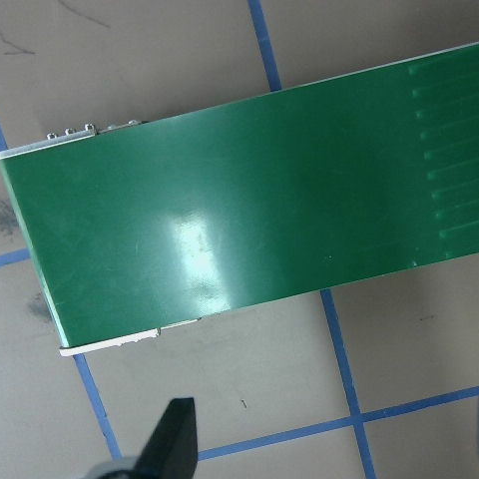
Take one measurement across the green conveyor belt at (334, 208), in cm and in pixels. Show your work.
Actual size ≈ 14.8 cm
Edge pixels: (305, 86), (352, 281)
Size in the image = sqrt((352 - 305)^2 + (281 - 86)^2) = 201 px
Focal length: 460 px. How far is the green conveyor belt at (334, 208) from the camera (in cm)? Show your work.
Depth = focal length * actual size / size in the image = 460 * 14.8 / 201 = 33.9 cm
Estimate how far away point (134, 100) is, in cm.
39.2
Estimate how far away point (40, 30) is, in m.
0.381
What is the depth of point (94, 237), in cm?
34.5
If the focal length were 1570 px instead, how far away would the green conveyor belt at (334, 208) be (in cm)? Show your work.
Depth = focal length * actual size / size in the image = 1570 * 14.8 / 201 = 115.6 cm
